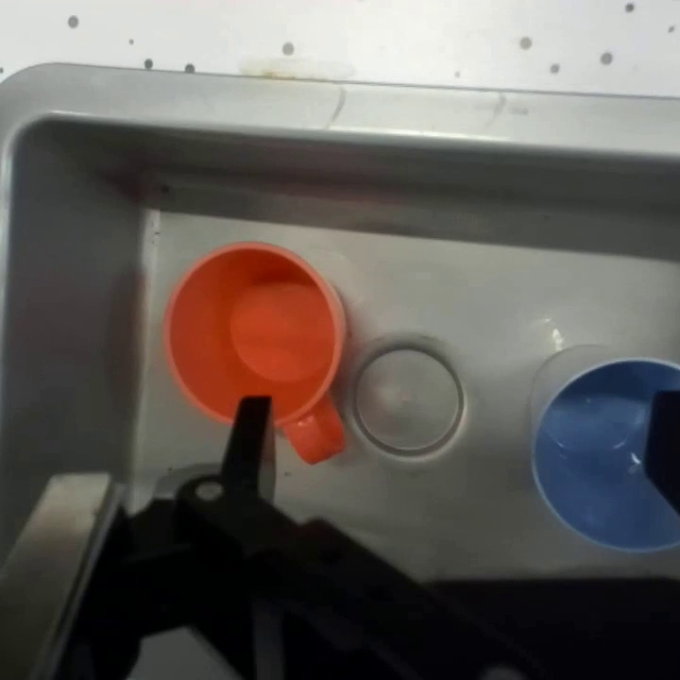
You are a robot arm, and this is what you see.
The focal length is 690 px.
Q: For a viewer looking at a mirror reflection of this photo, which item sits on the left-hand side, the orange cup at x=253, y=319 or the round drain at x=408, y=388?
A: the round drain
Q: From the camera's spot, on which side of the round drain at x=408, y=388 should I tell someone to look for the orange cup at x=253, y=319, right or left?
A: left
